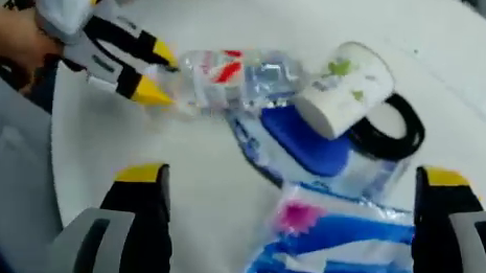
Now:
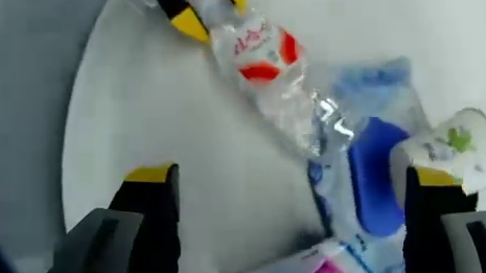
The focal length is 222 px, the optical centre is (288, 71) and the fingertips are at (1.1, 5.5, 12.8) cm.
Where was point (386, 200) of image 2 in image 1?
[317, 142]
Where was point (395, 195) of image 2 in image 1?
[321, 133]
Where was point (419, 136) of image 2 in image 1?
[306, 82]
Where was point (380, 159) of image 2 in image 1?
[293, 115]
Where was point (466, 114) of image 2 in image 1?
[342, 48]
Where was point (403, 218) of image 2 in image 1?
[345, 149]
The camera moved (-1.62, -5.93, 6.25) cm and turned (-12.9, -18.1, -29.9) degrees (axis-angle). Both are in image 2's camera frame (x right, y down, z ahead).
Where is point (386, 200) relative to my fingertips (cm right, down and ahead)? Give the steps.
Match in image 1: (317, 142)
Lens distortion: too large to triangulate
Depth by eye ≈ 15.2 cm
Right of the camera ≈ 8.3 cm
Down from the camera ≈ 10.9 cm
From the fingertips = (right, down, depth) - fingertips = (8.3, 10.9, 15.2) - (1.1, 5.5, 12.8) = (7.2, 5.4, 2.4) cm
Is that point where the fingertips would close? no
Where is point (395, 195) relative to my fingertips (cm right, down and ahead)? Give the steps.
Match in image 1: (321, 133)
Lens distortion: too large to triangulate
Depth by eye ≈ 14.2 cm
Right of the camera ≈ 8.6 cm
Down from the camera ≈ 9.8 cm
From the fingertips = (right, down, depth) - fingertips = (8.6, 9.8, 14.2) - (1.1, 5.5, 12.8) = (7.5, 4.3, 1.4) cm
Is that point where the fingertips would close? no
